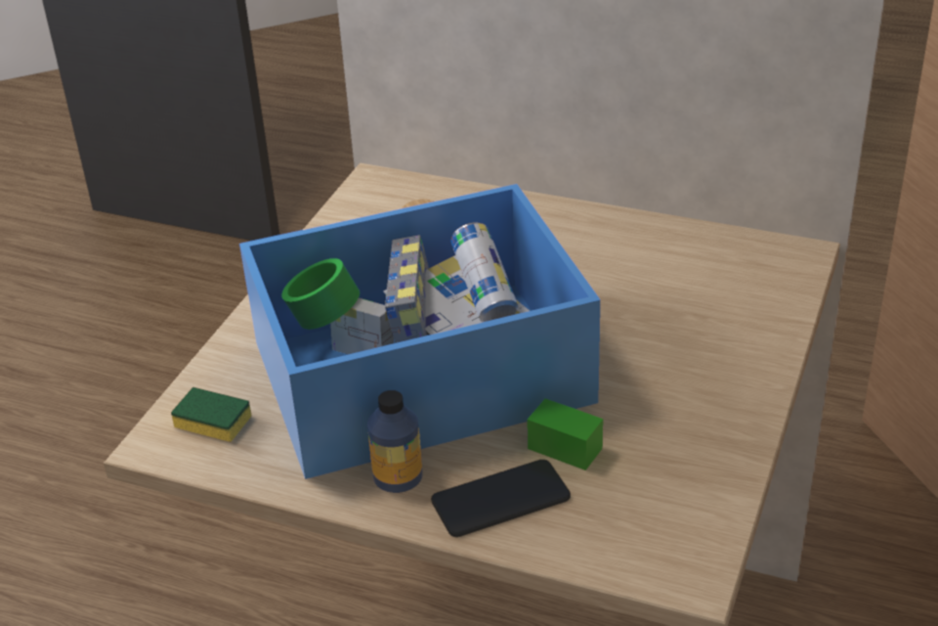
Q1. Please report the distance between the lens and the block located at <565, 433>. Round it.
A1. 171 cm

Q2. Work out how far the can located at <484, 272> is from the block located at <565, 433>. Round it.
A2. 24 cm

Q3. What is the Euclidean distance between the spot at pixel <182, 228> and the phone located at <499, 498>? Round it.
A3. 212 cm

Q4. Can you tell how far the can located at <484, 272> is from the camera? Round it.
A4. 178 cm

